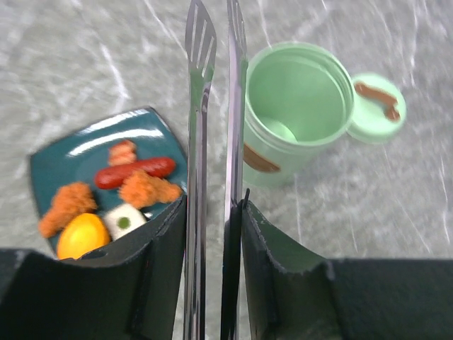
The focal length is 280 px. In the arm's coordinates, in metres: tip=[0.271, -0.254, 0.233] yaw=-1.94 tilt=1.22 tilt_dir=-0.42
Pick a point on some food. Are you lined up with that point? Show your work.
Food: pixel (132, 169)
Where the gripper would land if lowered vertically: (198, 241)
Offset right in the image ≈ -0.083 m
Offset up in the image ≈ 0.077 m
Image right, in the arm's axes = (cos(yaw), sin(yaw)) = (cos(-1.94), sin(-1.94)) = (-0.361, -0.933)
Image up, in the arm's axes = (-sin(yaw), cos(yaw)) = (0.933, -0.361)
Move = offset right × image right + offset up × image up = -0.083 × (-0.361, -0.933) + 0.077 × (0.933, -0.361) = (0.102, 0.050) m
New position = tip + move = (0.271, -0.254) + (0.102, 0.050) = (0.373, -0.204) m
Length of the move = √(0.102² + 0.050²) = 0.114 m
Lined up (within 0.02 m)? 0.114 ≥ 0.02, so no
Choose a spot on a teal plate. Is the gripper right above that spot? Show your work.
Teal plate: pixel (49, 160)
Where the gripper would land if lowered vertically: (198, 241)
Offset right in the image ≈ -0.189 m
Offset up in the image ≈ 0.091 m
Image right, in the arm's axes = (cos(yaw), sin(yaw)) = (cos(-1.94), sin(-1.94)) = (-0.361, -0.933)
Image up, in the arm's axes = (-sin(yaw), cos(yaw)) = (0.933, -0.361)
Move = offset right × image right + offset up × image up = -0.189 × (-0.361, -0.933) + 0.091 × (0.933, -0.361) = (0.153, 0.143) m
New position = tip + move = (0.271, -0.254) + (0.153, 0.143) = (0.424, -0.111) m
Length of the move = √(0.153² + 0.143²) = 0.209 m
Lined up (within 0.02 m)? 0.209 ≥ 0.02, so no
